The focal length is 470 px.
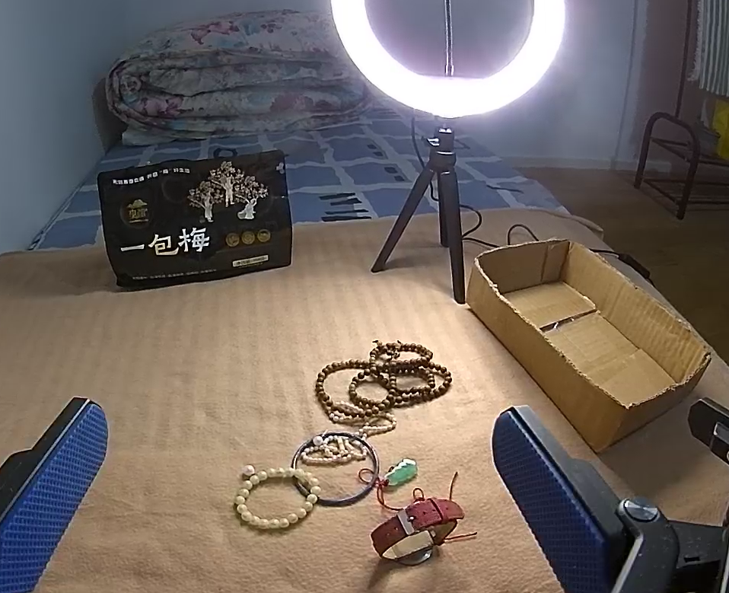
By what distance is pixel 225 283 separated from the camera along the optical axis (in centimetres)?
56.7

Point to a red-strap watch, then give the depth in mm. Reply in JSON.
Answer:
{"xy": [413, 529], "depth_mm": 269}

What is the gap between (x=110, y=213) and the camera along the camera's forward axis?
0.49m

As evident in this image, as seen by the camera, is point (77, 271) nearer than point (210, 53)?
Yes

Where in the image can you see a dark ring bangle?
(337,470)

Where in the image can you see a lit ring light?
[447,0]

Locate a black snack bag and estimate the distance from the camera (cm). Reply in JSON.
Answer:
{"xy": [196, 221], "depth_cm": 53.8}

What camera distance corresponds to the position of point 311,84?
1.14 metres

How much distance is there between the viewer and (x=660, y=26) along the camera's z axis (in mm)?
1664

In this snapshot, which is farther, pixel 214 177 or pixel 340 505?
pixel 214 177

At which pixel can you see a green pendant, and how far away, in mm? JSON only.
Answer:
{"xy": [404, 472], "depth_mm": 357}

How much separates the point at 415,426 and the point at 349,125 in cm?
102.9

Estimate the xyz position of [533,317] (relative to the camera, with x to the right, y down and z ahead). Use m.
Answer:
(0.198, 0.026, 0.522)

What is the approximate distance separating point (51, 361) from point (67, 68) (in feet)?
2.55

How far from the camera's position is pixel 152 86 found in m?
1.02

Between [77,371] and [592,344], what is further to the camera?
[592,344]

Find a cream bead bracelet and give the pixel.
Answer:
(276, 498)

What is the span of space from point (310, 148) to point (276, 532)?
3.028 feet

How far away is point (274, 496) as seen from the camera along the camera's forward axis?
33.4 centimetres

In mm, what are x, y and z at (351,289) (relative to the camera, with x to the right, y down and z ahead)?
(-16, -8, 571)

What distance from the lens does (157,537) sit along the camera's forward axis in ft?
0.95

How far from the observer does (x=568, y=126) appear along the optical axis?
75.36 inches

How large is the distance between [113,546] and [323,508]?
0.16m
